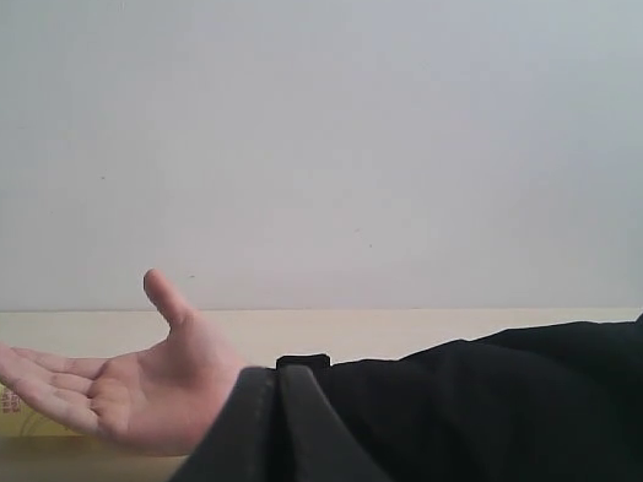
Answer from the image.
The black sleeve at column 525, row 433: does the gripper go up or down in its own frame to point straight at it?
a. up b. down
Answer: b
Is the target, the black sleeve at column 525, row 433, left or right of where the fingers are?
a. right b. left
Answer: a
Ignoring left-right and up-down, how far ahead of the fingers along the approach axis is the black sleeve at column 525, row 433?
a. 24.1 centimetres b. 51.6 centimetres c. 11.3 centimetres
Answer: c
